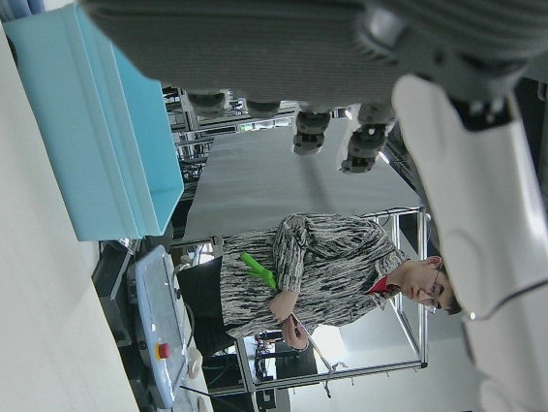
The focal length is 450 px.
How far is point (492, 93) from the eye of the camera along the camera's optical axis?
8.5cm

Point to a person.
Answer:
(333, 273)

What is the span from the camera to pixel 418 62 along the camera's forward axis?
0.09 metres

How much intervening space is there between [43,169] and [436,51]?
1.666 feet

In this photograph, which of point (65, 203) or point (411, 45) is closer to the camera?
point (411, 45)

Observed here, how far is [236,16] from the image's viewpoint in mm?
89

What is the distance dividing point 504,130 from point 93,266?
61.0 cm

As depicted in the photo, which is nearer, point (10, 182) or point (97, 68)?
point (10, 182)

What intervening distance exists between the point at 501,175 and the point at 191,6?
3.45 inches

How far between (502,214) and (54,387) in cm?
45.8

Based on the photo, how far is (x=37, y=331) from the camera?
0.43 m

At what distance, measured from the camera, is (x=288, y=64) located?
10.0 centimetres

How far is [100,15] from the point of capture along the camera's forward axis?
94 millimetres

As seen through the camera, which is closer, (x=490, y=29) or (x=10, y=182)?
(x=490, y=29)

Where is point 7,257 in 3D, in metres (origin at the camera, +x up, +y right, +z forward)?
(-0.047, -0.244, 0.404)

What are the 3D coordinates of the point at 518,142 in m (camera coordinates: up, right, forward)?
(0.017, 0.066, 0.122)

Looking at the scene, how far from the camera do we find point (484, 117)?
0.10m

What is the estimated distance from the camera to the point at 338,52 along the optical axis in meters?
0.10
